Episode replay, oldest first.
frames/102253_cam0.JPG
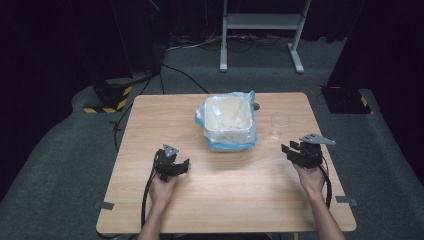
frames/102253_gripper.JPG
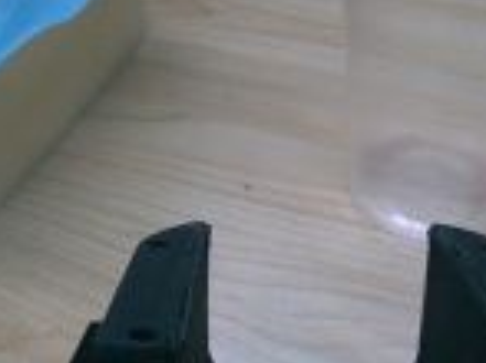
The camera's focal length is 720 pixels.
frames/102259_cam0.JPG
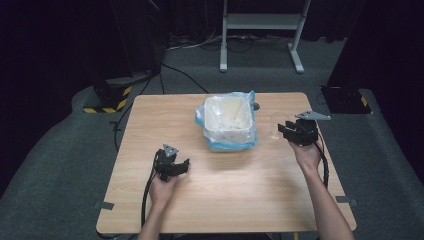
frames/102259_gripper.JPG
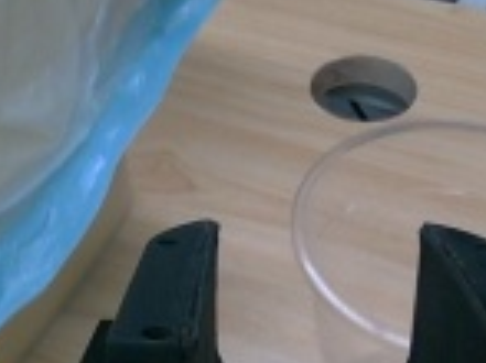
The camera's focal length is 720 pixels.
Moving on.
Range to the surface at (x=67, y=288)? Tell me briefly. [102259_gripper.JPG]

Roughly 257 mm from the viewpoint.

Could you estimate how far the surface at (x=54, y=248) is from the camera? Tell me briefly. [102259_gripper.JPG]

189 mm.

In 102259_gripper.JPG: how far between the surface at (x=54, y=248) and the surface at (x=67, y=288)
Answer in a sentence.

They're about 73 mm apart.

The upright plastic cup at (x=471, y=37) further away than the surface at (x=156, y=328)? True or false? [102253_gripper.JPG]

true

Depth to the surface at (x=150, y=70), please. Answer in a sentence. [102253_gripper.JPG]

The depth is 279 mm.

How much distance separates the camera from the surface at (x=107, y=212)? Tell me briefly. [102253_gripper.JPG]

231 mm from the camera.

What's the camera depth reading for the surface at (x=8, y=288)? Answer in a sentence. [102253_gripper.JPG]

I'd estimate 213 mm.

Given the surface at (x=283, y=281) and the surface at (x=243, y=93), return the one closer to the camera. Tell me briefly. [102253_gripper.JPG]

Going with the surface at (x=283, y=281).

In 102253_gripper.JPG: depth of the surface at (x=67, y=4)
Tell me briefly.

Looks like 188 mm.

